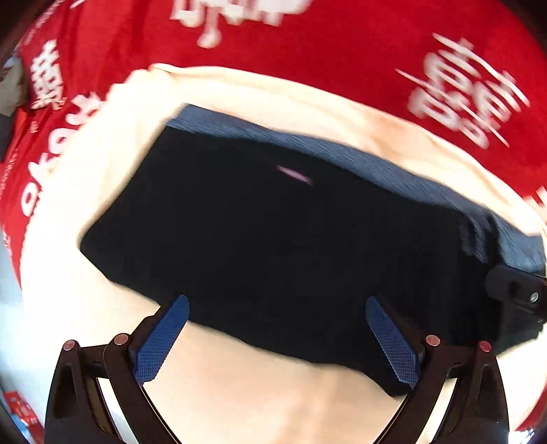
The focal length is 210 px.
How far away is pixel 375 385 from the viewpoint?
0.15 m

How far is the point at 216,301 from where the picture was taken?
7.34 inches

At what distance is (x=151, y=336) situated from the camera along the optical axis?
69 millimetres

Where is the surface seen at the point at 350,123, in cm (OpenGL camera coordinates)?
(10.0, 12.9, -24.6)

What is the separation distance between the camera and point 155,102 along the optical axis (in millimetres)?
269

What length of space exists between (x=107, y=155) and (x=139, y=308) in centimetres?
24.1

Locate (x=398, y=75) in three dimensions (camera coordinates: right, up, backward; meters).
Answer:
(0.149, 0.178, -0.179)

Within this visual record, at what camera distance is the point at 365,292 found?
18.0 cm

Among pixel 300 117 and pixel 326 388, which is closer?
pixel 326 388

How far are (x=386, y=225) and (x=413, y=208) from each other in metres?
0.05

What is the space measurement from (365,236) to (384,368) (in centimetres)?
13.4

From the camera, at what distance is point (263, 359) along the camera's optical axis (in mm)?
173

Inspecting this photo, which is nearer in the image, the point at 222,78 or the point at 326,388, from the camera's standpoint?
the point at 326,388

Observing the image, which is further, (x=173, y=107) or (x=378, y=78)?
(x=173, y=107)

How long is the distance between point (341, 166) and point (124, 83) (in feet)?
1.34

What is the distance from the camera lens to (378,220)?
0.20m

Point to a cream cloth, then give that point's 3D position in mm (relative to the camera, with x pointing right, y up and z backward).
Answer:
[274, 394], at (1, -167, -158)

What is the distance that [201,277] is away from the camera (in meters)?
0.19
